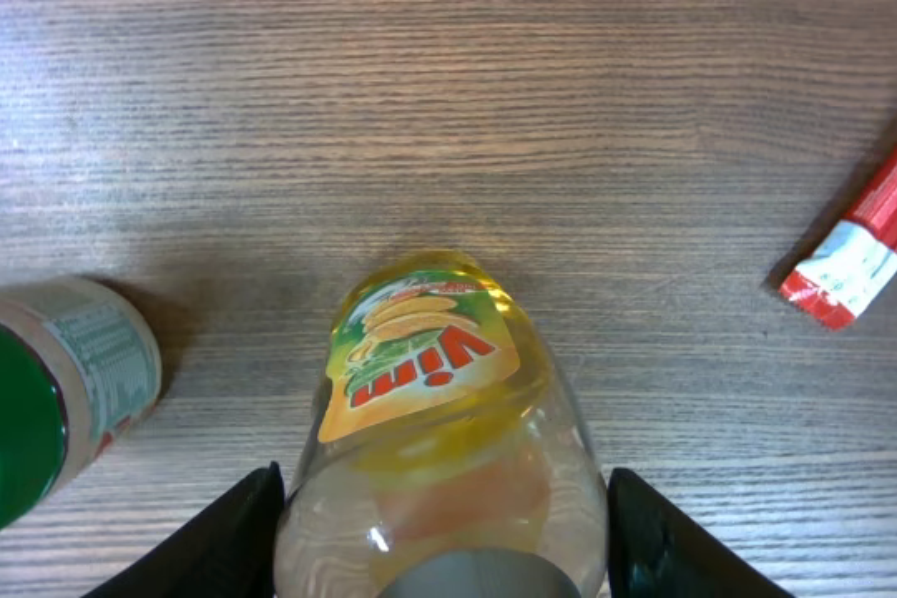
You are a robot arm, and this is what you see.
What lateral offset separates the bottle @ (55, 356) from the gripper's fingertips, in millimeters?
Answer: 108mm to the left
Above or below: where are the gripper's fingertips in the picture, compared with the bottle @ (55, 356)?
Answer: below
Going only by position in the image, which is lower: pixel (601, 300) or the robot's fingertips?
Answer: the robot's fingertips
